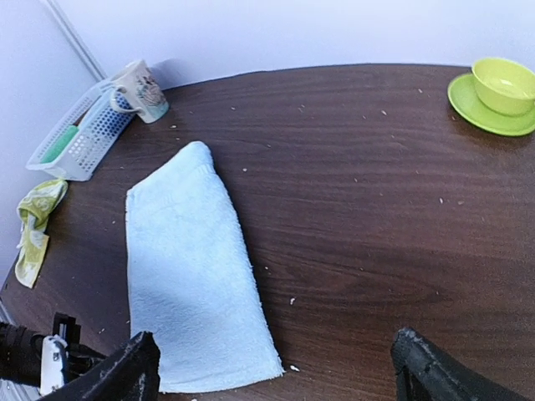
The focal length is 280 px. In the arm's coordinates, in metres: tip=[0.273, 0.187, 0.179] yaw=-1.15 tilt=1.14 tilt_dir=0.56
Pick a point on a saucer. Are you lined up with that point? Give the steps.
Saucer: at (465, 100)
Where the gripper would land if it went straight down: (333, 377)
Gap right in the picture ≈ 0.257 m
Gap up in the picture ≈ 0.312 m
Picture right, in the arm's axes = (cos(yaw), sin(yaw)) = (cos(-1.15), sin(-1.15)) = (0.408, -0.913)
Picture up, in the arm's axes = (-sin(yaw), cos(yaw)) = (0.913, 0.408)
Move = gap right × picture right + gap up × picture up = 0.257 × (0.408, -0.913) + 0.312 × (0.913, 0.408) = (0.390, -0.107) m
Target = tip + move = (0.273, 0.187) + (0.390, -0.107) = (0.663, 0.080) m
Distance to move = √(0.390² + (-0.107)²) = 0.404 m
Lined up (within 0.02 m)? 0.404 ≥ 0.02, so no
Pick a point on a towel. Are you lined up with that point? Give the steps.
Towel: at (192, 286)
Where the gripper would land if it went straight down: (333, 377)
Gap right in the picture ≈ -0.150 m
Gap up in the picture ≈ 0.108 m
Picture right, in the arm's axes = (cos(yaw), sin(yaw)) = (cos(-1.15), sin(-1.15)) = (0.408, -0.913)
Picture up, in the arm's axes = (-sin(yaw), cos(yaw)) = (0.913, 0.408)
Move = gap right × picture right + gap up × picture up = -0.150 × (0.408, -0.913) + 0.108 × (0.913, 0.408) = (0.037, 0.181) m
Target = tip + move = (0.273, 0.187) + (0.037, 0.181) = (0.310, 0.368) m
Distance to move = √(0.037² + 0.181²) = 0.185 m
Lined up (within 0.02 m)? 0.185 ≥ 0.02, so no
